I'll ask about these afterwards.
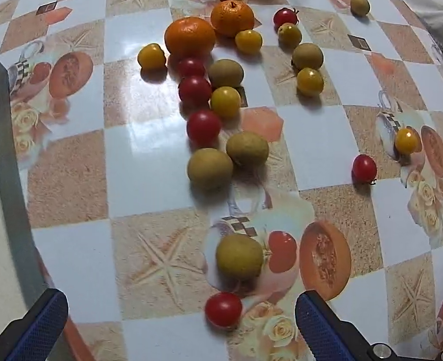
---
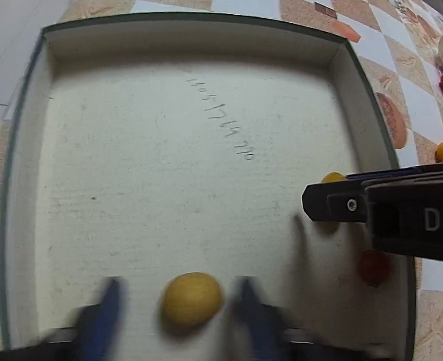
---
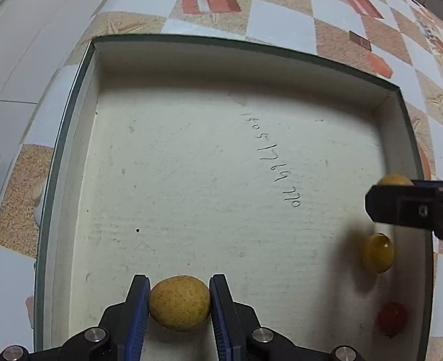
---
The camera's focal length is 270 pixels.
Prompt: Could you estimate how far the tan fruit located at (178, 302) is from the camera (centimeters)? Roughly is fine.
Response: It's roughly 10 cm from the lens.

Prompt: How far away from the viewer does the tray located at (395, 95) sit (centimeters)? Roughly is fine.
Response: Estimated at 17 cm.

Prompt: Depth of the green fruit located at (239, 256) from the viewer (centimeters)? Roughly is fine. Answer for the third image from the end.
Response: Approximately 14 cm.

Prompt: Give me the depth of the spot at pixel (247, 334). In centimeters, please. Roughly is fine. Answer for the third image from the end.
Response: Its depth is about 15 cm.

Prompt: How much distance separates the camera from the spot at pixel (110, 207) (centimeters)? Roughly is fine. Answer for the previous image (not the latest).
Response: Roughly 13 cm.

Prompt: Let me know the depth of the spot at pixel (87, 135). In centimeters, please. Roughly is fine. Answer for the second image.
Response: Close to 14 cm.

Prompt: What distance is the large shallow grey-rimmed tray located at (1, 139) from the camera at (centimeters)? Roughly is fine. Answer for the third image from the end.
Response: It's about 15 cm away.

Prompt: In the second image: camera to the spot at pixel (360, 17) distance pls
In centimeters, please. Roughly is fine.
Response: Looks like 25 cm.

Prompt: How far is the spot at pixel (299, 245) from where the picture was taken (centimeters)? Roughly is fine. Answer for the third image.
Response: Its depth is about 15 cm.

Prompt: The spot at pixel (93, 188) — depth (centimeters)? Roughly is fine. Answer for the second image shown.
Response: The depth is 13 cm.

